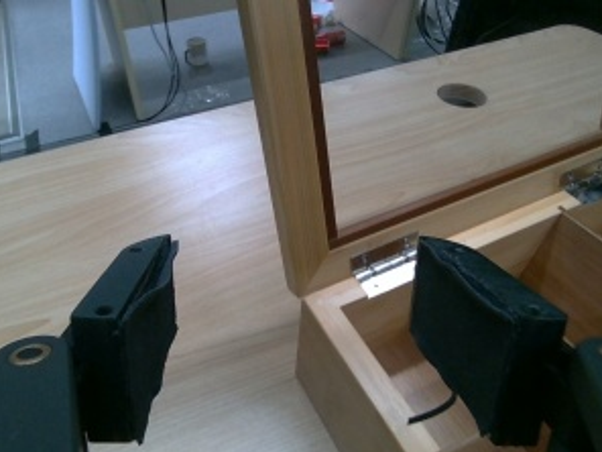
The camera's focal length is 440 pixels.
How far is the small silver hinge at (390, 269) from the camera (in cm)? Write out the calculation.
Physical size ≈ 1.9 cm
Opposite edges: (382, 247), (397, 285)
Size in pixels = sqrt((397 - 382)^2 + (285 - 247)^2) = 41 px
Depth = focal length * physical size / size in pixels = 440 * 1.9 / 41 = 20.4 cm
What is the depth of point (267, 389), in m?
0.245
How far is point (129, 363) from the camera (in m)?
0.071
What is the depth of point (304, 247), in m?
0.190
